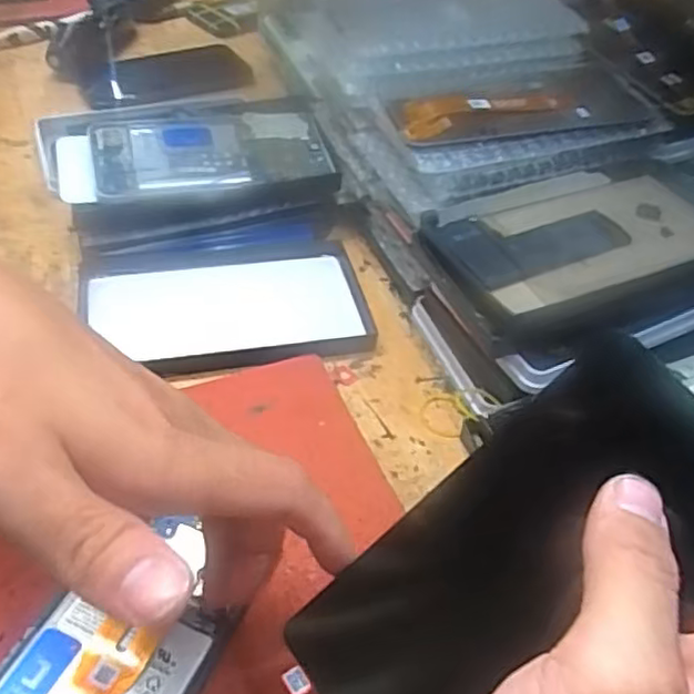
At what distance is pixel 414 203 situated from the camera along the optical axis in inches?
15.86

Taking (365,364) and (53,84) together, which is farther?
(53,84)

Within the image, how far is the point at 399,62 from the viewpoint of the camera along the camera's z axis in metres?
0.434

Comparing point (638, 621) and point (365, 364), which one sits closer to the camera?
point (638, 621)

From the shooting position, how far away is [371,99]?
1.414 ft

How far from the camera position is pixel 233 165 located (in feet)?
1.549

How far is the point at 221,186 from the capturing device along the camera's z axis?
46.2 centimetres

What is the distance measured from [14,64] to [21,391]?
56.8cm

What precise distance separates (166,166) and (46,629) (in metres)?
0.297

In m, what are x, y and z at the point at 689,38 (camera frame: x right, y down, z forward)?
(0.223, -0.201, 0.448)

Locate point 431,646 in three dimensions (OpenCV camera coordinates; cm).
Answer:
(3.0, 10.5, 24.1)

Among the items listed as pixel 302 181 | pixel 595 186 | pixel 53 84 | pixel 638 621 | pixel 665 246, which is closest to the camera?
pixel 638 621

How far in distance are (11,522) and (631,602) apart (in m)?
0.153

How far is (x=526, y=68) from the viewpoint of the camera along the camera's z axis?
0.454 m

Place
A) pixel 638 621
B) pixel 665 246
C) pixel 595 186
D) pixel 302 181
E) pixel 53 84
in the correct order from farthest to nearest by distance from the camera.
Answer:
1. pixel 53 84
2. pixel 302 181
3. pixel 595 186
4. pixel 665 246
5. pixel 638 621

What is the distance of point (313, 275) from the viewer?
47.8 centimetres

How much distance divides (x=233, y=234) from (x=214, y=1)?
0.437m

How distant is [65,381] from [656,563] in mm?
167

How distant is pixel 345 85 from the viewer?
0.431m

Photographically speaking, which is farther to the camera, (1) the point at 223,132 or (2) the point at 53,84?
(2) the point at 53,84

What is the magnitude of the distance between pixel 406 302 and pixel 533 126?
13.5cm

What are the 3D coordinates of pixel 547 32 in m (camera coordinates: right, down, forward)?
(0.133, -0.209, 0.458)

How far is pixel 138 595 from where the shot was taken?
169 millimetres
